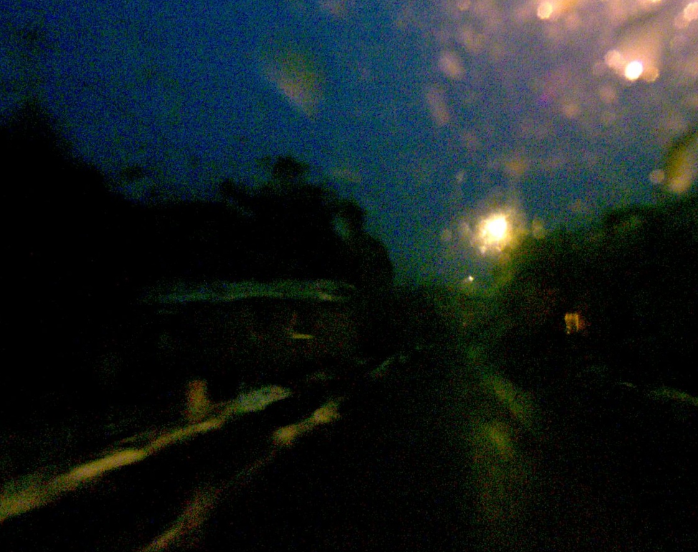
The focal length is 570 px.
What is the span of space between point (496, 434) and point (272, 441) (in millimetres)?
3410

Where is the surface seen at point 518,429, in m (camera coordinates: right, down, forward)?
(2.72, 2.47, 8.69)

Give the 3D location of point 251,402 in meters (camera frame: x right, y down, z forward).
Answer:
(-2.49, 3.29, 14.57)

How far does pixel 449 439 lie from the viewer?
8204 millimetres

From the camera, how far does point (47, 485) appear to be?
5.56 m

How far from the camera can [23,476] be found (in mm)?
5765

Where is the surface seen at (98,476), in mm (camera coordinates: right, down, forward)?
(-2739, 2219, 6281)

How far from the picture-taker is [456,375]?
63.7 ft

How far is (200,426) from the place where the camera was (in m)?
9.12

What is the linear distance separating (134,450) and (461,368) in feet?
57.0

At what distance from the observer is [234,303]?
20693 mm

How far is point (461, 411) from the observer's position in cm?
1103

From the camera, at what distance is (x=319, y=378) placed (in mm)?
19597

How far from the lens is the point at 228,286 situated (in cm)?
2158

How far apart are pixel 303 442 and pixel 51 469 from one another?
3.58m
